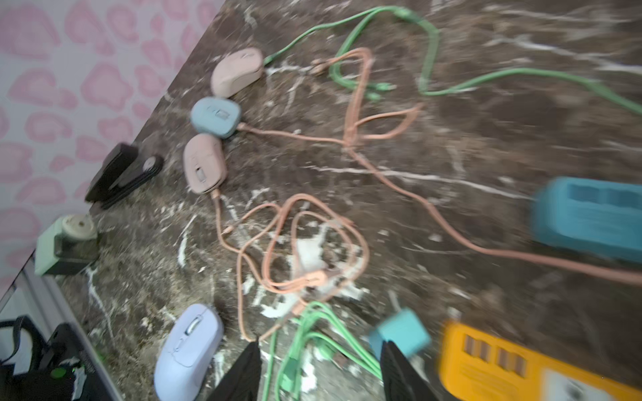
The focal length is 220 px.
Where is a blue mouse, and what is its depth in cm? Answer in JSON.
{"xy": [215, 116], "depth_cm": 37.1}
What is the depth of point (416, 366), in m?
0.21
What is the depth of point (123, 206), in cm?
42.5
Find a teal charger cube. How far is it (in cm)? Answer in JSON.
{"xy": [399, 333], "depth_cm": 18.6}
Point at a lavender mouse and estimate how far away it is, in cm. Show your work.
Position in the image: (189, 351)
Endpoints: (163, 344), (209, 364)
Span in the image = sqrt((209 - 163)^2 + (364 - 344)^2) = 50 px
Real span: about 5.7 cm
Distance from the camera = focal length * real span / span in the image = 220 * 5.7 / 50 = 25.1 cm
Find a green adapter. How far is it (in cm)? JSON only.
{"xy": [66, 242], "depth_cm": 37.3}
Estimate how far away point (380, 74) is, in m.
0.32
